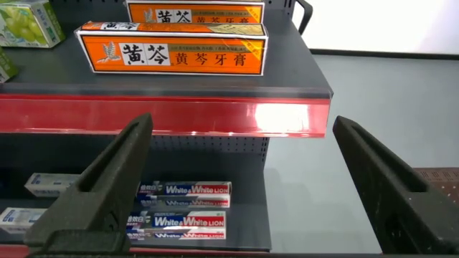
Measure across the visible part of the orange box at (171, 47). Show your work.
Actual size ~ 19.1 cm
Edge pixels: (82, 47), (266, 49)
Apparent size = sqrt((266 - 82)**2 + (49 - 47)**2) = 184 px
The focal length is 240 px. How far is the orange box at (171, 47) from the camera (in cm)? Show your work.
Distance from the camera = focal length * actual size / apparent size = 240 * 19.1 / 184 = 24.9 cm
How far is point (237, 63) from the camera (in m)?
0.26
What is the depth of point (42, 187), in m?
0.60
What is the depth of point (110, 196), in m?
0.08
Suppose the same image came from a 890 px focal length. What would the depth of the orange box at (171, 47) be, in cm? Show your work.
Distance from the camera = focal length * actual size / apparent size = 890 * 19.1 / 184 = 92.4 cm
